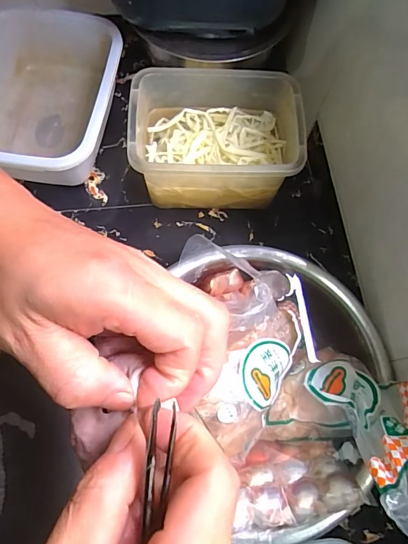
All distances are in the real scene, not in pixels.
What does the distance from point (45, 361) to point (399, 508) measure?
1.118 ft

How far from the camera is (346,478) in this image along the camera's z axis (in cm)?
44.4

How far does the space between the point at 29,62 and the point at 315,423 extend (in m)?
0.780

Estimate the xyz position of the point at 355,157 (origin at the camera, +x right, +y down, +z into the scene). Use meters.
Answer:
(0.204, -0.155, 0.530)

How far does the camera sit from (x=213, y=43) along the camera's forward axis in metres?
0.597

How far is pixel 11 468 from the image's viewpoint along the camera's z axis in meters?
0.253

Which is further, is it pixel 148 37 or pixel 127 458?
pixel 148 37

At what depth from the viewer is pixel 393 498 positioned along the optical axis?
0.347 meters

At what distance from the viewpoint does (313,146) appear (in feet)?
2.200

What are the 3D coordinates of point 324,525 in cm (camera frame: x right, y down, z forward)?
(13.4, 28.4, 43.8)

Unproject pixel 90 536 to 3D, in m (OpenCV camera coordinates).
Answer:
(-0.038, 0.089, 0.132)

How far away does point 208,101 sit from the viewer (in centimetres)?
63.1

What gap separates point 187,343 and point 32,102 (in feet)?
2.477

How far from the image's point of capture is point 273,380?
487 mm

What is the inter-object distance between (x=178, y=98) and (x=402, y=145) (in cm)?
34.7

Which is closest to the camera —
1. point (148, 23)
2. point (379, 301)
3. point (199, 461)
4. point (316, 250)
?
point (199, 461)

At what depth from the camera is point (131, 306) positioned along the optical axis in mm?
151

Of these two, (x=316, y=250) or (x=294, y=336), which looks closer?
(x=294, y=336)

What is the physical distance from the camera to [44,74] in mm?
750

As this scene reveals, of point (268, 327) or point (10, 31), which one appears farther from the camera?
point (10, 31)

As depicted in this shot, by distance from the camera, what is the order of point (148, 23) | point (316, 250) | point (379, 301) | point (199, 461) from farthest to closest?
point (316, 250), point (148, 23), point (379, 301), point (199, 461)

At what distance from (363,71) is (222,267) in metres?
0.303

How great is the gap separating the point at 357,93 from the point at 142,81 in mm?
307
